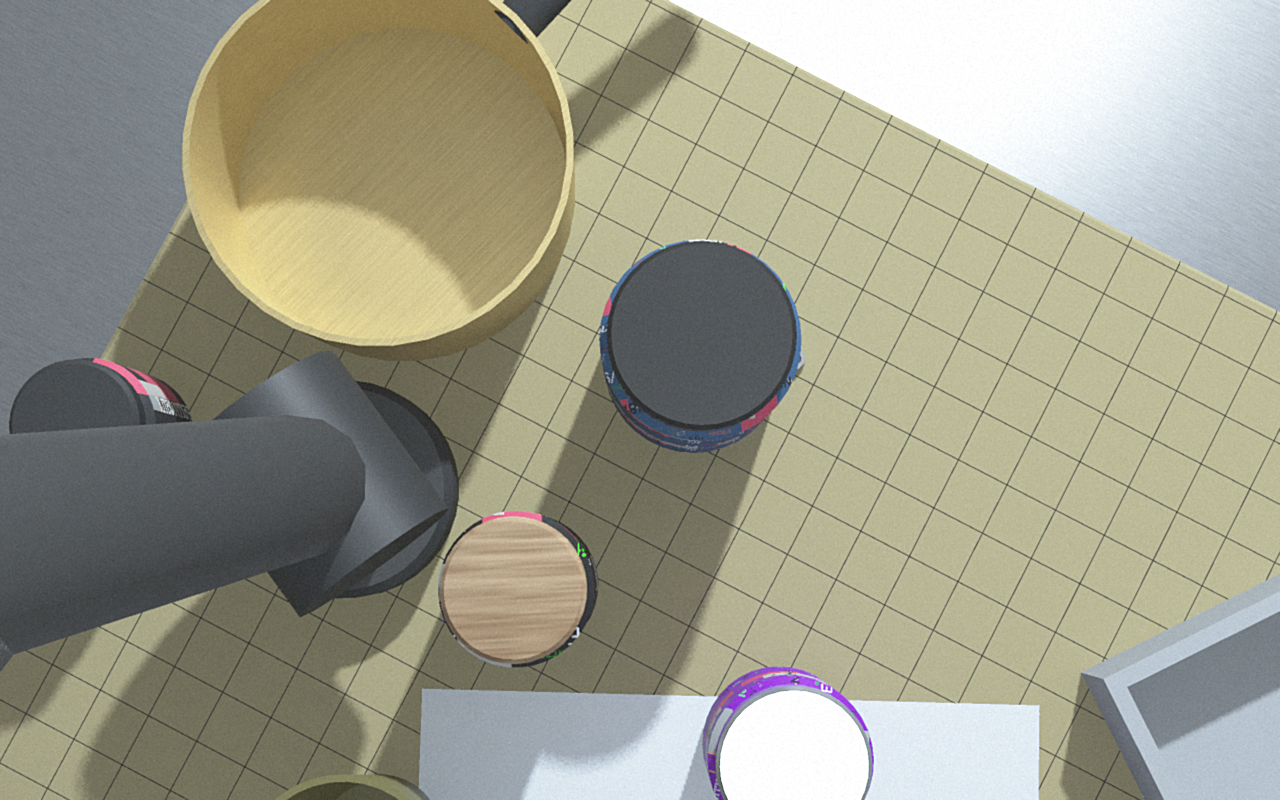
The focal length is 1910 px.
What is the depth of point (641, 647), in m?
0.907
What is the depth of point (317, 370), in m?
0.787
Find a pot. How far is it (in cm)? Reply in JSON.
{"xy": [384, 168], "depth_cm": 92.1}
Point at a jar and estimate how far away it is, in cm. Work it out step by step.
Pixel: (699, 345)
Edge pixels: (622, 417), (771, 269)
Size in pixels = √((771 - 622)² + (417 - 269)²) = 210 px
Actual size ≈ 9.2 cm
Depth = focal length · actual size / size in pixels = 1910 · 9.2 / 210 = 83.7 cm
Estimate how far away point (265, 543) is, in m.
0.655
